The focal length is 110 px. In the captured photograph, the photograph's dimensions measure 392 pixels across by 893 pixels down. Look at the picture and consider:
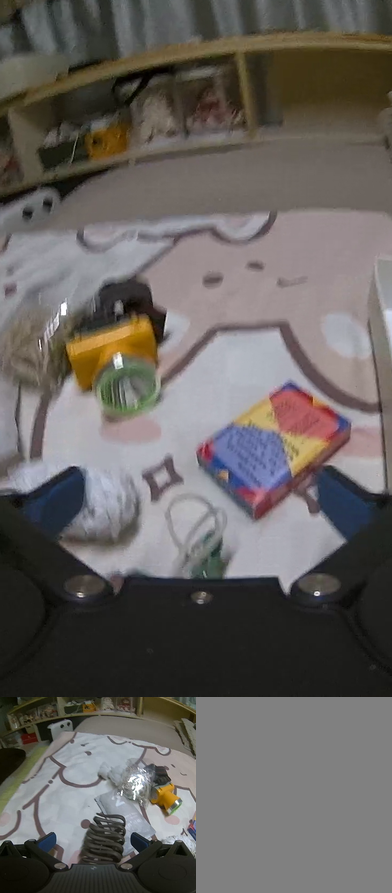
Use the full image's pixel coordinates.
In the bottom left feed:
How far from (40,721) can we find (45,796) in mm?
1083

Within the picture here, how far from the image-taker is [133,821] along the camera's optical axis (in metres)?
0.20

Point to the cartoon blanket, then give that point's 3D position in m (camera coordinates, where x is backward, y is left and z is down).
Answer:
[66, 793], at (-0.258, 0.073, -0.003)

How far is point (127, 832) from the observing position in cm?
18.9

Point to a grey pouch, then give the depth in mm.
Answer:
(125,813), 212 mm

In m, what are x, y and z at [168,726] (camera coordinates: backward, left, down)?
(-0.721, -0.630, -0.634)

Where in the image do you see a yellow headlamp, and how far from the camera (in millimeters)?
(164,795), 232 millimeters

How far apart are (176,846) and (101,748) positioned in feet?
1.27

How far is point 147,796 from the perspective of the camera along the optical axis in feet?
0.77

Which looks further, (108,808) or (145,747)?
(145,747)

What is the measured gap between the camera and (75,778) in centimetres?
29.0

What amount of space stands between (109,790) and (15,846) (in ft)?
0.76

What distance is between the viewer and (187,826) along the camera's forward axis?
21.4 centimetres

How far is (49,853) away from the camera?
0.17 m

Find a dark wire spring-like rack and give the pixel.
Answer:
[105, 837]

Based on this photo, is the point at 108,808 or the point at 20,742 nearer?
the point at 108,808

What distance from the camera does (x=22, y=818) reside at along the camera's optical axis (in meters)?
0.20

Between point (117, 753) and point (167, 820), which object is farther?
point (117, 753)

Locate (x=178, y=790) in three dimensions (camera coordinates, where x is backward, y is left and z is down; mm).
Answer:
(-285, -250, -21)

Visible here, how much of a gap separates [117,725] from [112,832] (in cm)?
68.5

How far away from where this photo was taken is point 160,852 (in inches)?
3.11
